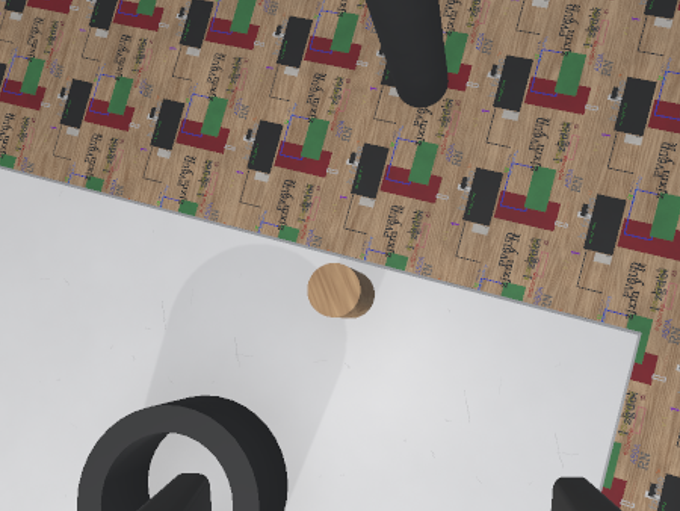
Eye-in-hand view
Checking: how far is the cylinder located at [340, 292] from my camera right now?
[A] 34 inches
[B] 8 inches
[C] 21 inches
[D] 13 inches
D
Checking: how far is the spot at pixel [53, 389] from my camera right now?
[A] 37 inches
[B] 24 inches
[C] 10 inches
[D] 16 inches
D
Checking: how far is the spot at pixel [653, 162] from my camera right now?
[A] 146 inches
[B] 37 inches
[C] 73 inches
B
Checking: how far is the spot at pixel [380, 419] from my camera right now?
[A] 3 inches
[B] 7 inches
[C] 14 inches
C
Checking: how far is the spot at pixel [266, 251] from my camera right now?
[A] 15 inches
[B] 28 inches
A
Checking: how far is the spot at pixel [340, 92] from my camera right now?
[A] 42 inches
[B] 90 inches
[C] 194 inches
A
Is the separation between the spot at pixel [109, 100] and the camera under 71 inches?
[A] No
[B] Yes
B
Along the viewing direction, how far away is the spot at pixel [17, 177]?
[A] 30 inches
[B] 17 inches
B
